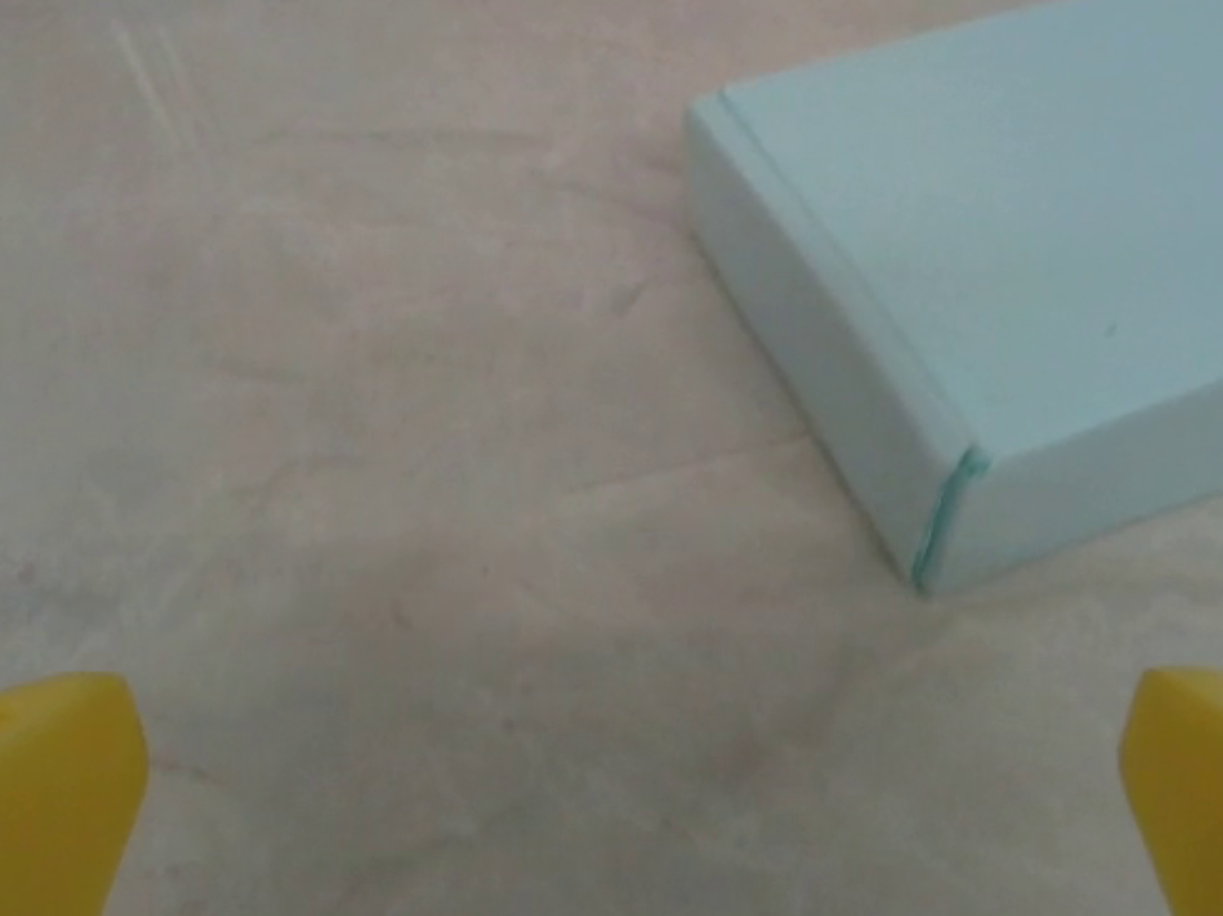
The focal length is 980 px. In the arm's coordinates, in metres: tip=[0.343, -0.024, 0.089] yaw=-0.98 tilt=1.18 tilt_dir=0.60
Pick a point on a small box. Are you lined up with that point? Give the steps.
Small box: at (1076, 263)
Where the gripper would land if it went straight down: (640, 910)
Gap right in the image ≈ 0.080 m
Gap up in the image ≈ 0.090 m
Image right, in the arm's axes = (cos(yaw), sin(yaw)) = (cos(-0.98), sin(-0.98)) = (0.557, -0.830)
Image up, in the arm's axes = (-sin(yaw), cos(yaw)) = (0.830, 0.557)
Move = gap right × image right + gap up × image up = 0.080 × (0.557, -0.830) + 0.090 × (0.830, 0.557) = (0.119, -0.016) m
New position = tip + move = (0.343, -0.024) + (0.119, -0.016) = (0.462, -0.040) m
Distance to move = √(0.119² + (-0.016)²) = 0.120 m
Lined up (within 0.02 m)? 0.120 ≥ 0.02, so no
